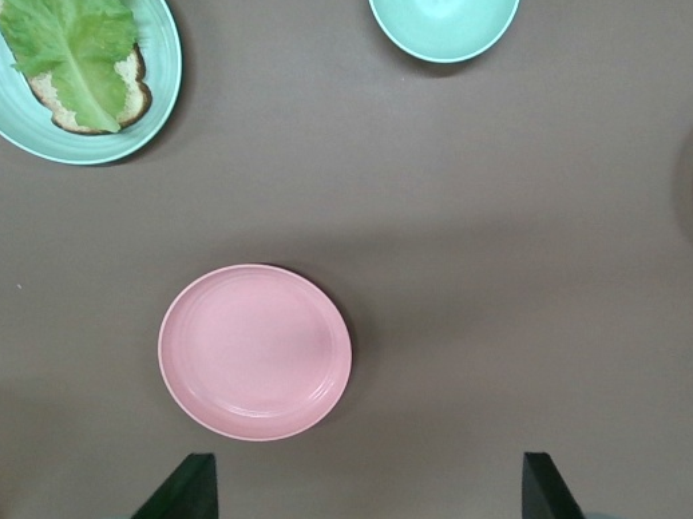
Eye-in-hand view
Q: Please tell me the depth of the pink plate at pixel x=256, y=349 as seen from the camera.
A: 56.1 centimetres
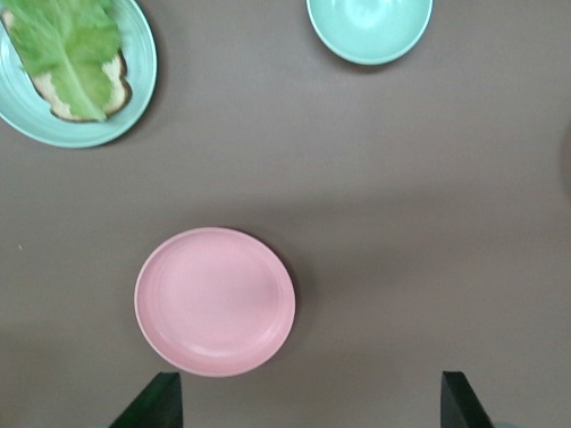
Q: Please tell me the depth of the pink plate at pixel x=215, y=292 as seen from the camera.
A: 56.9 centimetres
